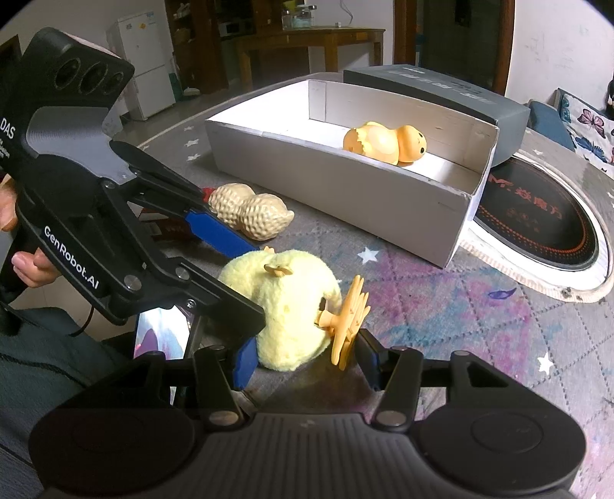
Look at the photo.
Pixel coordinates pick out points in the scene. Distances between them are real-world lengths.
Point column 394, row 44 lies at a distance from point column 452, row 152 of about 205.3 cm.
Point column 152, row 97 has a depth from the camera of 264.3 cm.
The distance between the lens and point column 533, row 141 is 37.1 cm.
When point column 269, row 327 and point column 394, row 44 are compared by camera distance, the farther is point column 394, row 44.
Between point column 151, row 70 and point column 453, row 132, the one that comes first in depth is point column 453, row 132.
The camera is separated from point column 452, row 152 by 28.9 cm.
The distance from point column 453, row 132 to point column 533, row 141 is 29.1 cm.
Point column 151, row 70 and point column 269, row 327 sit about 376.6 cm from each other.
